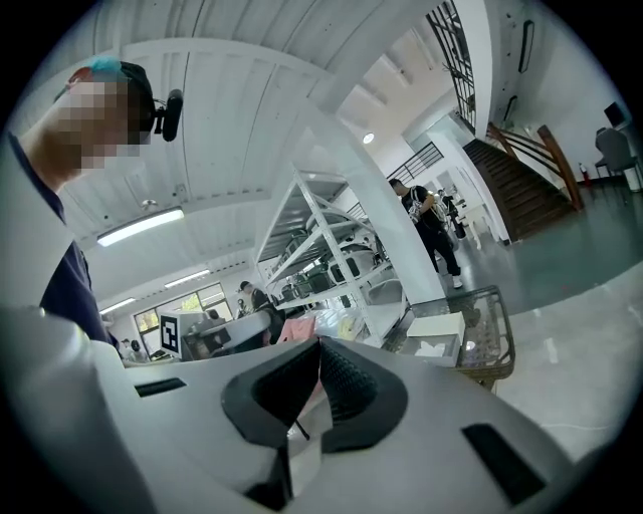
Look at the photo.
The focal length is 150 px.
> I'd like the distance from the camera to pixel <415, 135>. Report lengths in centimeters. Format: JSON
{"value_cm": 431.4}
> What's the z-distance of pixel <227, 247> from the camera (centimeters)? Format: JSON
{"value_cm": 336.6}
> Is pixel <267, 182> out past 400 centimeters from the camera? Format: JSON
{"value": false}
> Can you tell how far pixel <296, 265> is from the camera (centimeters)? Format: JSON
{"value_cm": 184.1}
